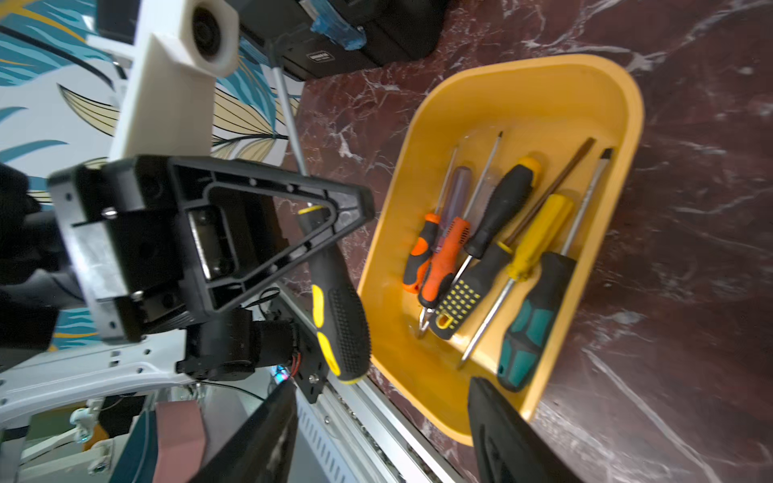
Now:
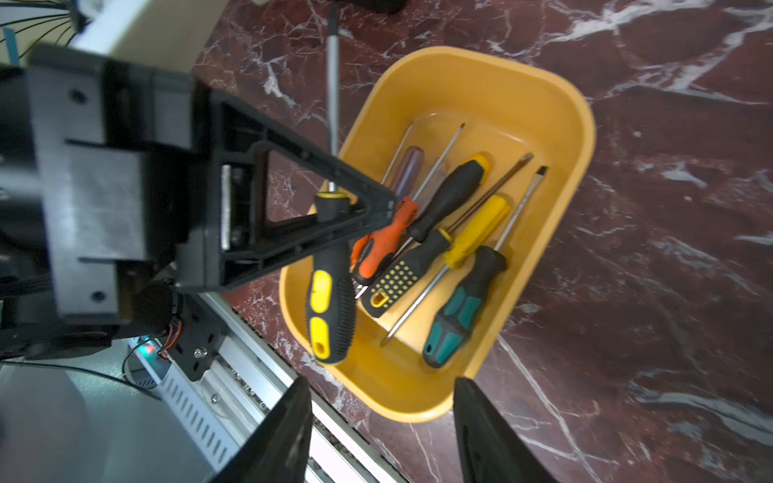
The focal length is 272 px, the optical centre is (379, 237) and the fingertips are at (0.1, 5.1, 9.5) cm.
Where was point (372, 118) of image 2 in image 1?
[414, 152]
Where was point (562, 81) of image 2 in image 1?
[591, 57]
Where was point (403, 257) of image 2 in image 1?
[463, 276]
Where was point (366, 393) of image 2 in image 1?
[437, 416]
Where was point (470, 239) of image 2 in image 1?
[531, 246]
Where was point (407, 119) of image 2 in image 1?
[452, 144]
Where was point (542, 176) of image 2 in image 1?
[608, 159]
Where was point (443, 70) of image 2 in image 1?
[470, 90]
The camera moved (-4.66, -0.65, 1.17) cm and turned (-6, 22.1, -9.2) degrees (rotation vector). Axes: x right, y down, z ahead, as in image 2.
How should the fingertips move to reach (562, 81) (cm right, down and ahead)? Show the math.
Match in image 1: (591, 57)
Lens distortion: small
Corrected for the turn = (591, 57) rotated by (6, -22.1, 9.2) degrees = (486, 80)
Parallax in x = 486 - 562 = -76 px
Pixels from centre = 486 - 379 = 107 px
Depth = (focal length * move right - pixels from centre * move ahead) / parallax = (272 * (-4.66) - 107 * 1.17) / (-76) = (-1267.52 - 125.19) / (-76) = -1392.71 / (-76) = 18.3 cm
Right of the camera ~ 12.3 cm
Down from the camera ~ -9.8 cm
Offset = (right, down, depth) - fingertips = (12.3, -9.8, 18.3) - (0.1, 5.1, 9.5) = (12.2, -14.9, 8.8) cm
Between the fingers? no
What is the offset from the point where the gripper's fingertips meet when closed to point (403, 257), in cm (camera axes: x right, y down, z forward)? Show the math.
Match in image 1: (463, 276)
Lens distortion: small
Corrected for the turn = (463, 276) rotated by (6, -22.1, 9.2) degrees = (351, 250)
Parallax in x = 351 - 403 = -52 px
Pixels from centre = 351 - 379 = -28 px
Depth = (focal length * move right - pixels from centre * move ahead) / parallax = (272 * (-4.66) - (-28) * 1.17) / (-52) = (-1267.52 - (-32.76)) / (-52) = -1234.76 / (-52) = 23.7 cm
Right of the camera = (x - centre x) * depth / focal length = (403 - 379) * 23.7 / 272 = 2.1 cm
Down from the camera = (y - centre y) * depth / focal length = (257 - 237) * 23.7 / 272 = 1.7 cm
Offset = (right, down, depth) - fingertips = (2.1, 1.7, 23.7) - (0.1, 5.1, 9.5) = (2.0, -3.4, 14.2) cm
Between the fingers? no
